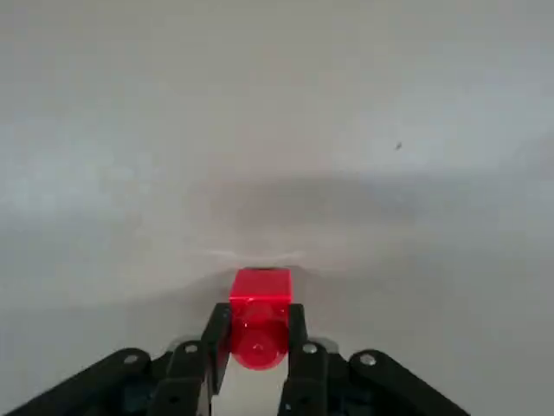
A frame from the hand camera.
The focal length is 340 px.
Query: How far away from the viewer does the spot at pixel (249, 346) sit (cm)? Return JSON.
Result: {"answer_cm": 13.8}
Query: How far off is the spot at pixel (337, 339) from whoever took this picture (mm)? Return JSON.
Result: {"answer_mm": 207}
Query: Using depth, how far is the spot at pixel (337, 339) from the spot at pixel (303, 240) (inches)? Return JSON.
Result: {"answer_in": 2.6}
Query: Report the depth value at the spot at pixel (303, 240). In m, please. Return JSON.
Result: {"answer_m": 0.198}
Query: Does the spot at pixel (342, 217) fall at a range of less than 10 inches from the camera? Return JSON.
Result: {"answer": true}
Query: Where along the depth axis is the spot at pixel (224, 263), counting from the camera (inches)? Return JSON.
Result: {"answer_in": 7.7}
